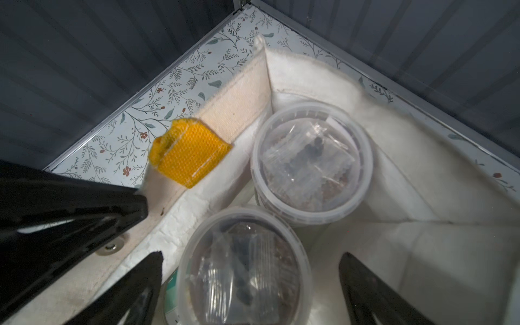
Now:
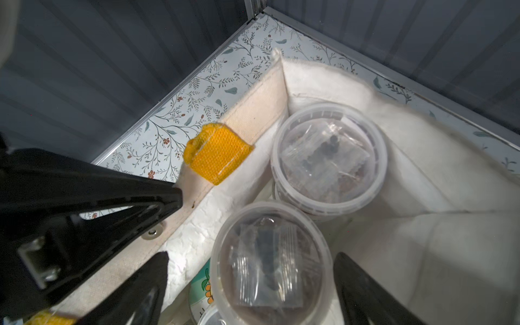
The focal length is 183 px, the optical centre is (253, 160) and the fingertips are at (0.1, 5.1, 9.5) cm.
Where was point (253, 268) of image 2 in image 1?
[226, 281]
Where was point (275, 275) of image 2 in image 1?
[250, 288]
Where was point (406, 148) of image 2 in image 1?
[392, 154]
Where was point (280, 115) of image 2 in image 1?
[262, 112]
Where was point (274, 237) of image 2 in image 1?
[250, 246]
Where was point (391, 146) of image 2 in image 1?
[377, 151]
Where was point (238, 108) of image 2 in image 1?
[215, 102]
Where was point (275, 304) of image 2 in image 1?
[249, 320]
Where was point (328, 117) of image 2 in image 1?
[313, 116]
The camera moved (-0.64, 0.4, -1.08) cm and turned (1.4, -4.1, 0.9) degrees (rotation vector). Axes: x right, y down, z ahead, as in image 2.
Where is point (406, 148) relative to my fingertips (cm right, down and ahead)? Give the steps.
Same point in image 1: (392, 154)
Lens distortion: small
With the camera's turn undone = (392, 154) rotated by (-1.4, 4.1, -0.9) degrees = (414, 156)
Disparity in x = 414 - 406 = 8 px, too small to triangulate
Estimated depth ≈ 10.0 cm
Right of the camera = (x - centre x) × depth / focal length = (406 - 253) × 10.0 / 183 = 8.4 cm
Down from the camera = (y - centre y) × depth / focal length = (148 - 160) × 10.0 / 183 = -0.7 cm
From the fingertips = (right, down, depth) - fingertips = (8.4, -0.7, 10.0) - (0.1, 5.1, 9.5) = (8.3, -5.8, 0.5) cm
Between the fingers? no
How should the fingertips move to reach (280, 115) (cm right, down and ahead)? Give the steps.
Same point in image 1: (262, 112)
Lens distortion: small
With the camera's turn undone = (262, 112) rotated by (-1.4, 4.1, -0.9) degrees = (274, 116)
Disparity in x = 274 - 280 = -6 px, too small to triangulate
Estimated depth ≈ 11.7 cm
Right of the camera ≈ 1.8 cm
Down from the camera ≈ -2.7 cm
From the fingertips = (right, down, depth) - fingertips = (1.8, -2.7, 11.7) - (0.1, 5.1, 9.5) = (1.7, -7.8, 2.2) cm
Between the fingers? no
